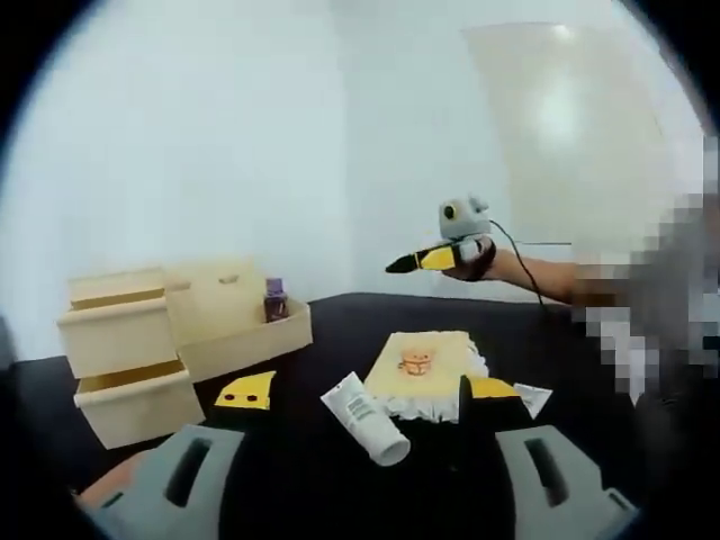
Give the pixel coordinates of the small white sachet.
[533, 394]
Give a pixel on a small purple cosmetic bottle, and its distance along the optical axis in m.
[275, 299], 0.345 m
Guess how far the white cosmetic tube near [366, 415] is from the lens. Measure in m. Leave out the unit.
0.155
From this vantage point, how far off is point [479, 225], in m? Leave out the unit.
0.336
